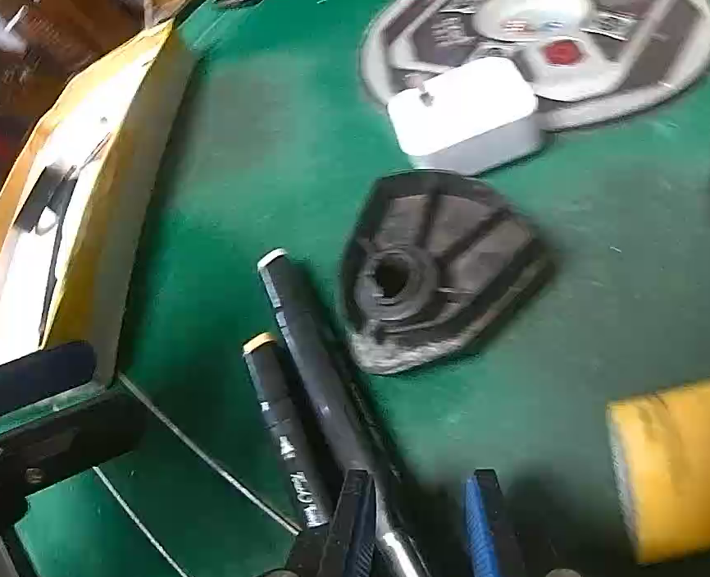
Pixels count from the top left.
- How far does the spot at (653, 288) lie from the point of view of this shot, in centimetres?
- Approximately 13.8cm
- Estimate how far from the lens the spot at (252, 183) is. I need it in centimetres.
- Approximately 25.1cm
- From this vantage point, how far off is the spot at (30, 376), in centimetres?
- Approximately 16.3cm
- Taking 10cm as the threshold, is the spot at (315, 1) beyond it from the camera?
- Yep
